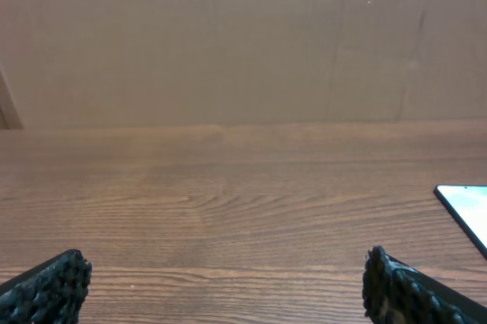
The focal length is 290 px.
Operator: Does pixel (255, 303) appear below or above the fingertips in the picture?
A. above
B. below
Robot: B
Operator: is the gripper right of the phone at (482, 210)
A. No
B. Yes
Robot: A
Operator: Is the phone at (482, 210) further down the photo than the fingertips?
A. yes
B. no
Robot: B
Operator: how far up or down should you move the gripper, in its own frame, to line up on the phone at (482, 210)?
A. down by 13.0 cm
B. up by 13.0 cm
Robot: A
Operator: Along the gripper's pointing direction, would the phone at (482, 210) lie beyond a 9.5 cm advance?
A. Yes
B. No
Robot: A
